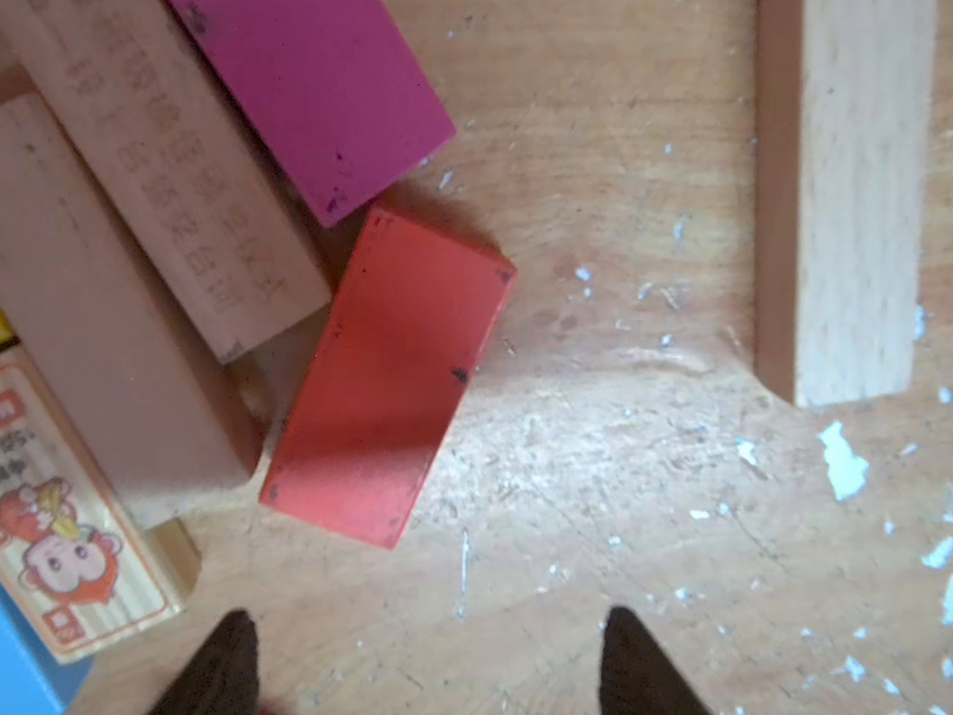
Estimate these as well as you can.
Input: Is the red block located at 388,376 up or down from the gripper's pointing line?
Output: up
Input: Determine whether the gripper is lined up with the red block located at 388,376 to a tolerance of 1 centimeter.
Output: no
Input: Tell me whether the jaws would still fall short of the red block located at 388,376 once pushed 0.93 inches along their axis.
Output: yes
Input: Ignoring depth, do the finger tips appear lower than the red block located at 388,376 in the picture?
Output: yes
